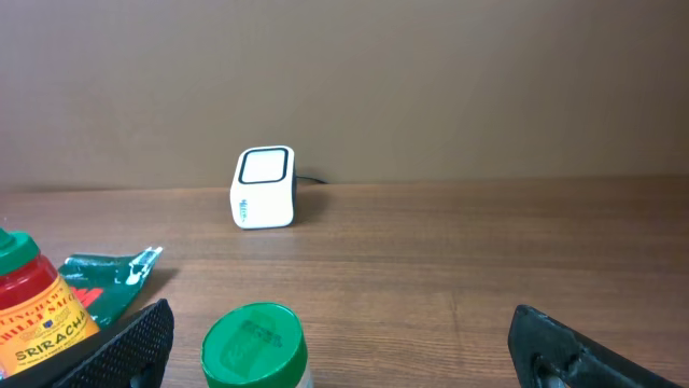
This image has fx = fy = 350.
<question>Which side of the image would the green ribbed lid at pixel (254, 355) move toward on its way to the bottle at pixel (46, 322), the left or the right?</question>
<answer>left</answer>
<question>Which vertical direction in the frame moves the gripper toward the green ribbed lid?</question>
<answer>down</answer>
